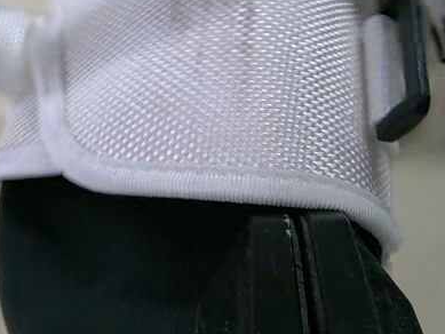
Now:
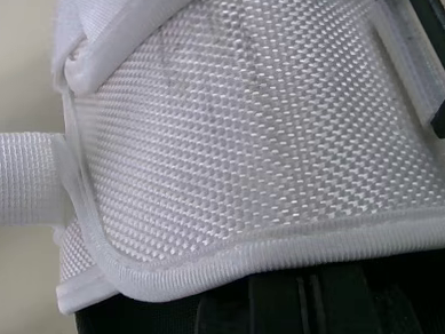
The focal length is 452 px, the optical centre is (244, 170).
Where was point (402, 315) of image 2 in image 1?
on the gripper
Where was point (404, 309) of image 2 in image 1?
on the gripper
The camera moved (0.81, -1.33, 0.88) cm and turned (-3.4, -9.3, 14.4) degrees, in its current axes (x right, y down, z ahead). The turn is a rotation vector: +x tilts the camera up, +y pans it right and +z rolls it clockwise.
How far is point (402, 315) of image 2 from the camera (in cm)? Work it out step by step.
Same point in image 1: it moves with the camera, so can't triangulate
Depth ≈ 6.6 cm
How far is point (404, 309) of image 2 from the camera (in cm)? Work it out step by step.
Same point in image 1: it moves with the camera, so can't triangulate
Depth ≈ 6.7 cm
